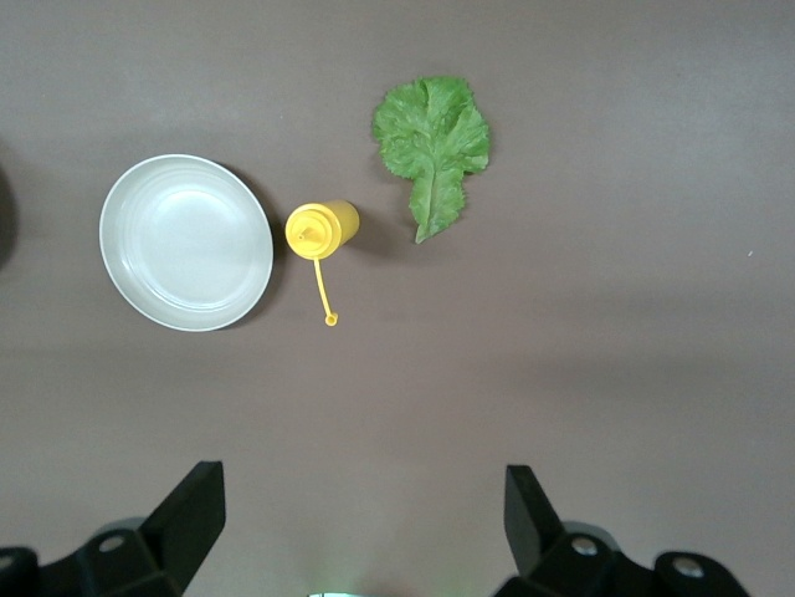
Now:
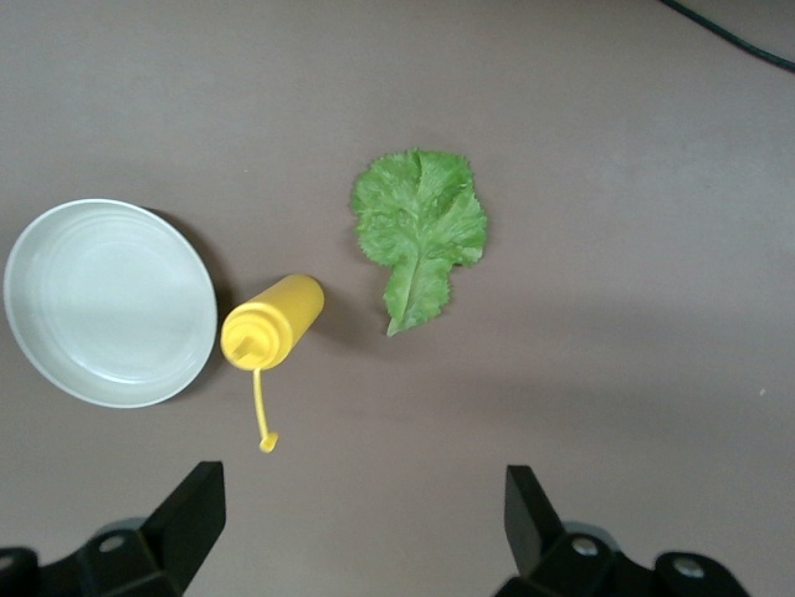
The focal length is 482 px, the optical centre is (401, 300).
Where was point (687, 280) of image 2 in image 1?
[671, 161]
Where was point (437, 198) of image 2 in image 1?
[444, 117]
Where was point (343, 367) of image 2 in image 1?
[382, 277]
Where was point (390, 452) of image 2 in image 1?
[430, 347]
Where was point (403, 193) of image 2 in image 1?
[415, 117]
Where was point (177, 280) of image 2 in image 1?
[235, 218]
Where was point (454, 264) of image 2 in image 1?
[465, 172]
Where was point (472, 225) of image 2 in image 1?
[476, 134]
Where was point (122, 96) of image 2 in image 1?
[173, 68]
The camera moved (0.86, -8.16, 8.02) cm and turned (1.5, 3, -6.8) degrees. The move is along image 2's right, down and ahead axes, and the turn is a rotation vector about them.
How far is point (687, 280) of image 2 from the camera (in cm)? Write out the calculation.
Same point in image 1: (671, 161)
Lens distortion: small
With the camera's turn undone = (671, 161) rotated by (-1.5, -3, 6.8) degrees = (650, 208)
Shift in y = 208 - 280 = -72 px
Pixels from centre = 208 - 300 = -92 px
Depth = (focal length * move down - pixels from centre * move ahead) / shift = (482 * (-8.16) - (-92) * 8.02) / (-72) = (-3933.12 - (-737.84)) / (-72) = -3195.28 / (-72) = 44.4 cm
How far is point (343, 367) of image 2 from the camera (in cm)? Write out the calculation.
Same point in image 1: (382, 277)
Lens distortion: small
With the camera's turn undone = (382, 277) rotated by (-1.5, -3, 6.8) degrees = (359, 286)
Shift in y = 286 - 367 = -81 px
Pixels from centre = 286 - 300 = -14 px
Depth = (focal length * move down - pixels from centre * move ahead) / shift = (482 * (-8.16) - (-14) * 8.02) / (-81) = (-3933.12 - (-112.28)) / (-81) = -3820.84 / (-81) = 47.2 cm
